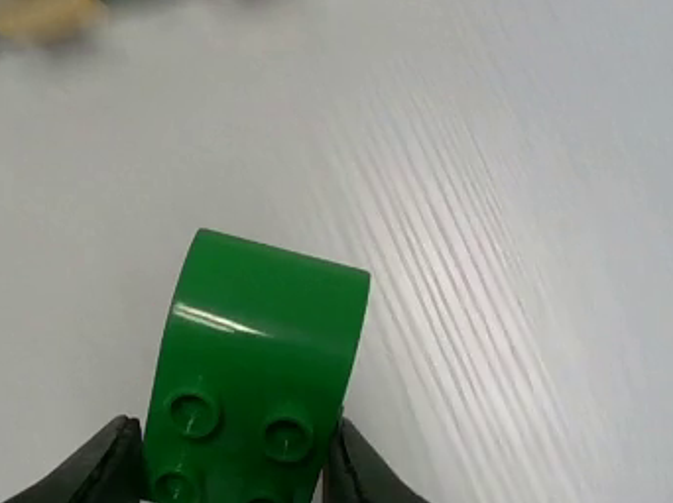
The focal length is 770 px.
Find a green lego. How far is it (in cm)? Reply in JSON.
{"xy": [262, 327], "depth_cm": 12.4}
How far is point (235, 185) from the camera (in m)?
0.28
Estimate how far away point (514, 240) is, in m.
0.26
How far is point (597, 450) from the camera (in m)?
0.26
